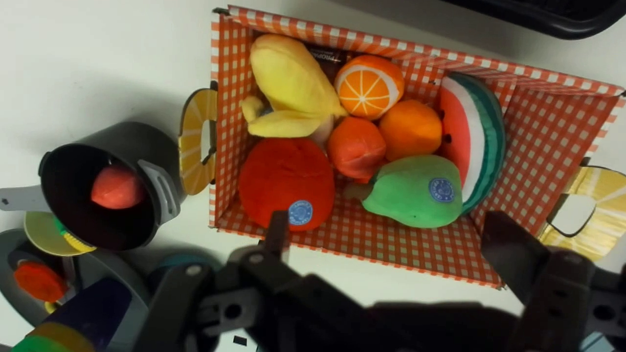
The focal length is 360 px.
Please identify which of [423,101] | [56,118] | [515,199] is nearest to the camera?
[515,199]

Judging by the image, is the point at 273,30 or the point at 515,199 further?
the point at 515,199

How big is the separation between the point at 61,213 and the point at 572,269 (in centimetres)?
40.3

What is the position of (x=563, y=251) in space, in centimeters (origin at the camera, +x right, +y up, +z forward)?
(8.1, -2.4, 11.7)

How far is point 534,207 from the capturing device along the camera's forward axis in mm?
277

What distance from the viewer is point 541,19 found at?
0.267m

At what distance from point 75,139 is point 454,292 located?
483 millimetres

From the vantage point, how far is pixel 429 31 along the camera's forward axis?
1.007ft

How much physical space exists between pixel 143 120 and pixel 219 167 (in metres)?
0.150

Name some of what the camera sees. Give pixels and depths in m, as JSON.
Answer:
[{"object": "red-checked rectangular box", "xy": [547, 137], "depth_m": 0.270}, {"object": "dark strip", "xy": [324, 56], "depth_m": 0.307}]

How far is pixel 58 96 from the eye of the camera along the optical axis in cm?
37.5

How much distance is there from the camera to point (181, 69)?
0.346 m

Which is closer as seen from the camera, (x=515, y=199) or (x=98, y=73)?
(x=515, y=199)

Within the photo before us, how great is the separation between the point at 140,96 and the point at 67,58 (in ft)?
0.249

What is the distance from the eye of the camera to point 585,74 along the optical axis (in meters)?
0.308

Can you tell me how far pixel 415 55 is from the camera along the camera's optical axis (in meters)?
0.246

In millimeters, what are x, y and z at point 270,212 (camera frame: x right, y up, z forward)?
(-35, -27, 273)

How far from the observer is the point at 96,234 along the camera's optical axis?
1.194 ft
